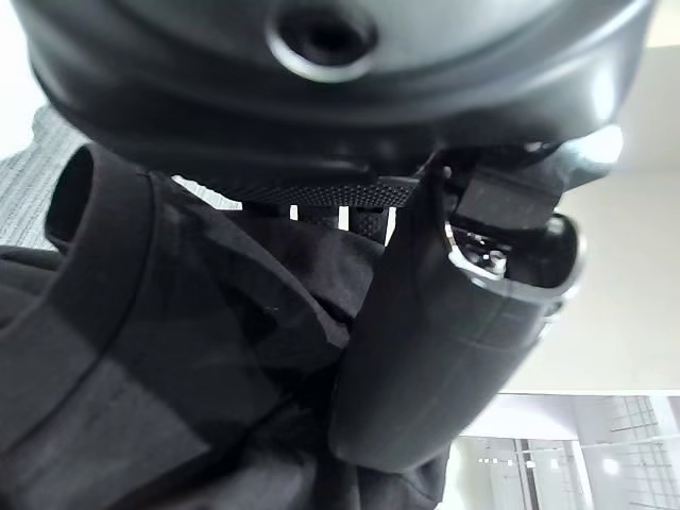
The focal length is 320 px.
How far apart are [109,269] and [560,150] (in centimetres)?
12.4

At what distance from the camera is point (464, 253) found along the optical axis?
0.074 m

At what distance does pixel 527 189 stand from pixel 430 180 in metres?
0.020

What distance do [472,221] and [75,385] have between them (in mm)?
109

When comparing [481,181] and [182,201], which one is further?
[182,201]

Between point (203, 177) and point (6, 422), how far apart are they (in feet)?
0.238

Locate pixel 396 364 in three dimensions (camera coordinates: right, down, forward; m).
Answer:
(0.011, 0.026, 0.086)

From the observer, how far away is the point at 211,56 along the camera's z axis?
0.161 feet

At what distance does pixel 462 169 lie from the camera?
0.222 feet

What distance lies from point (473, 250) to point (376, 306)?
0.030m

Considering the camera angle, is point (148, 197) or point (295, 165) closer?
point (295, 165)

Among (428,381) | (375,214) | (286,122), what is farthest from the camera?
(375,214)

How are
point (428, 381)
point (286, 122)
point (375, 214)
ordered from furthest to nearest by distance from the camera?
point (375, 214), point (428, 381), point (286, 122)

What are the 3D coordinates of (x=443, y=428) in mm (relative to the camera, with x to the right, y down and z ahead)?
(26, 47, 95)

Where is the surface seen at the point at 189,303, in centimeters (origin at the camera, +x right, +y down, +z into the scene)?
(-5.6, 1.2, 10.8)

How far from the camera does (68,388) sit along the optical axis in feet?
0.270

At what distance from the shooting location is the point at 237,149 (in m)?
0.060

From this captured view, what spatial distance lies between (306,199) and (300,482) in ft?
0.307

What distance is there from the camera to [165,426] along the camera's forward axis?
0.328 ft

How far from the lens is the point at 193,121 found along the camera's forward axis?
0.056 m

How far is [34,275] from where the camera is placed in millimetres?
122

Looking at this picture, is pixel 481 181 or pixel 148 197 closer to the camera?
pixel 481 181

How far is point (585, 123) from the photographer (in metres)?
0.056
